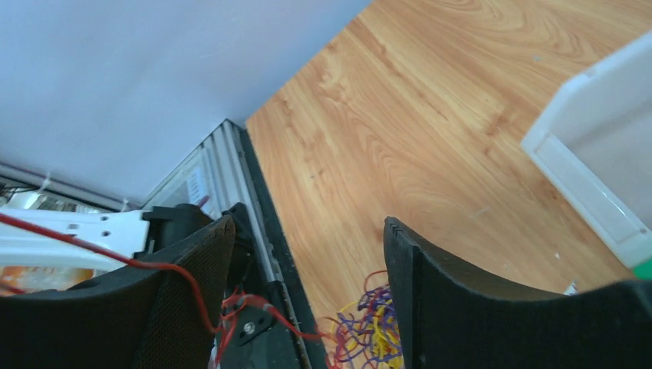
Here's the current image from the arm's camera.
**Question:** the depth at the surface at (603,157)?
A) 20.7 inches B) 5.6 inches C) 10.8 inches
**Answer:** C

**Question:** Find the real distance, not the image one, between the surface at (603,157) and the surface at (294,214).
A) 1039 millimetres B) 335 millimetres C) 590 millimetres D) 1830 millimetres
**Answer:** B

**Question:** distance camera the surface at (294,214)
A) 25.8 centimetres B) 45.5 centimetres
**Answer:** B

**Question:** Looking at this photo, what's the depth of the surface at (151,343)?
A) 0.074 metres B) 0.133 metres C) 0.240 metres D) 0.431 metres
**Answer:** A

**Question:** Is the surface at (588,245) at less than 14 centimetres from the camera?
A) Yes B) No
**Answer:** B

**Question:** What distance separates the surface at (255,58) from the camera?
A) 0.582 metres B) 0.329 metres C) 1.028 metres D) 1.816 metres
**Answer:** A

